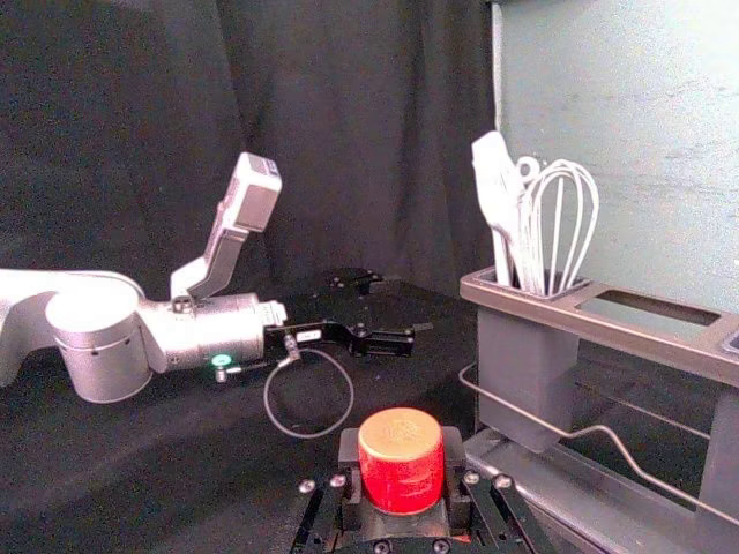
Q1. I'd like to know how much farther the surface at 709,132 is than the surface at 641,427 from where the camera is.
A1. 24.4 cm.

Q2. I'd like to know how much farther the surface at 300,179 is than the surface at 53,431 from where the camera is.
A2. 34.5 cm.

Q3. I'd like to know how much farther the surface at 132,195 is than the surface at 467,411 from where the camera is.
A3. 25.0 cm.

